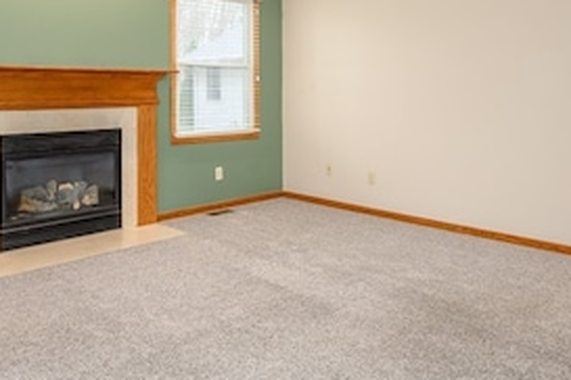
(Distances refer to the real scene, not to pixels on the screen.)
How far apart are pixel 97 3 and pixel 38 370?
290cm

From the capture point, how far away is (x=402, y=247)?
13.7ft

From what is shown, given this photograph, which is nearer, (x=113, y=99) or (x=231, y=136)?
(x=113, y=99)

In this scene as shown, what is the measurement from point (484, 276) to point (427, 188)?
4.19 ft

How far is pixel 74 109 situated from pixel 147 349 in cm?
232

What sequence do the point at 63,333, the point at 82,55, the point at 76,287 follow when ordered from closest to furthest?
the point at 63,333
the point at 76,287
the point at 82,55

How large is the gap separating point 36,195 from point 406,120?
3.04 metres

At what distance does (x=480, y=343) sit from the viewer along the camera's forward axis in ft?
8.86

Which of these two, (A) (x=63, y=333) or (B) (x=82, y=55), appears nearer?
(A) (x=63, y=333)

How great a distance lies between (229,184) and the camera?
545cm

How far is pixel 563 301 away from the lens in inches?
125

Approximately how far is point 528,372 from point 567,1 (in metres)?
2.57

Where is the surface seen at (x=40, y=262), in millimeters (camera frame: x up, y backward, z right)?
(-456, -3847, -1648)

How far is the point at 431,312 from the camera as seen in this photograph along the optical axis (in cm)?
305

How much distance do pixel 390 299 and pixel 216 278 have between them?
41.5 inches

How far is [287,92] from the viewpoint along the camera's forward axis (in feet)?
19.0

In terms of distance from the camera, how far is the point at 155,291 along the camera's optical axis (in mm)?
3324

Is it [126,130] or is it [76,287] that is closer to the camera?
[76,287]

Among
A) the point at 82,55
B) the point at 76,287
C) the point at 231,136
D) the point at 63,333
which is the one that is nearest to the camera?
the point at 63,333

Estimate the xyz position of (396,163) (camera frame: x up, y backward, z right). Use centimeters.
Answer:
(26, -492, 97)

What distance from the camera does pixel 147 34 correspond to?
15.1 feet

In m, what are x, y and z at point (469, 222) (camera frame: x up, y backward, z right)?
(-0.22, -4.47, 1.44)

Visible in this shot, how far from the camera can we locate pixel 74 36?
417 cm
